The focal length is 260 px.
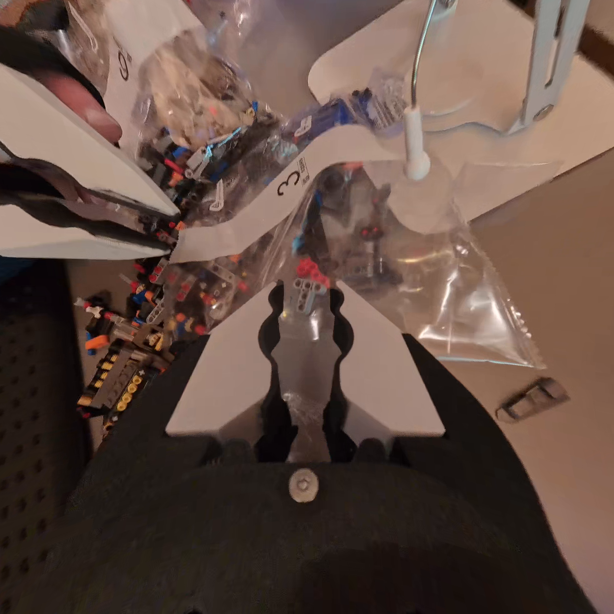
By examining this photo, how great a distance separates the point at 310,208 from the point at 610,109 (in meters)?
0.22

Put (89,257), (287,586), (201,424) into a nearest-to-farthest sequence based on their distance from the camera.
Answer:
(287,586), (201,424), (89,257)

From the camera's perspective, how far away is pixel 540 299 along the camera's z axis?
0.17m

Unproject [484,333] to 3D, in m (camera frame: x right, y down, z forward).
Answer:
(0.117, 0.017, 0.170)

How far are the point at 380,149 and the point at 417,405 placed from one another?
0.452 feet

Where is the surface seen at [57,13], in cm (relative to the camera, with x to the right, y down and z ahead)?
(-30.5, -35.9, 31.5)

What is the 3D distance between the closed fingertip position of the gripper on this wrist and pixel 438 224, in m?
0.11

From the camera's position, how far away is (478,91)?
7.90 inches

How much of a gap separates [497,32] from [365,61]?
0.11m

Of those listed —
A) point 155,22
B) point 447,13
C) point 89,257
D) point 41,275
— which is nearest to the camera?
point 89,257

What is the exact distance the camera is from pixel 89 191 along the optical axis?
0.09m

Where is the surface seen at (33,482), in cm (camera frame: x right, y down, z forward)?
(-22.6, 14.5, 21.3)

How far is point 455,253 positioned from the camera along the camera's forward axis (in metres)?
0.18

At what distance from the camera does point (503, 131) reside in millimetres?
191

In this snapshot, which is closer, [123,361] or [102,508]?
[102,508]

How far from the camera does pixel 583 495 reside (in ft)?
0.46

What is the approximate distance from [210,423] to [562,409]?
198 mm

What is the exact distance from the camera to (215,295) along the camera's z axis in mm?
204

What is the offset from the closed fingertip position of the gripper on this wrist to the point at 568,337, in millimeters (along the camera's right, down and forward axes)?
(160, 34, 6)

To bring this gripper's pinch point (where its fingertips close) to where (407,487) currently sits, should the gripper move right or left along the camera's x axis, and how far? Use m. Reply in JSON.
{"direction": "right", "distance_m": 0.019}

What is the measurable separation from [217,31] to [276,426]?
0.41m

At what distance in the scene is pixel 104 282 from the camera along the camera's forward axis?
27.3cm

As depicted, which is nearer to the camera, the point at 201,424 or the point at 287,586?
the point at 287,586

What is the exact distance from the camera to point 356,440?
0.242 ft

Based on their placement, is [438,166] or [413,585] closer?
[413,585]

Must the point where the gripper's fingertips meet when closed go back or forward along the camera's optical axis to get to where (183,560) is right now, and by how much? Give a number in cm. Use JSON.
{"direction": "back", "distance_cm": 11.2}

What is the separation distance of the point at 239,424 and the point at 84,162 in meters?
0.10
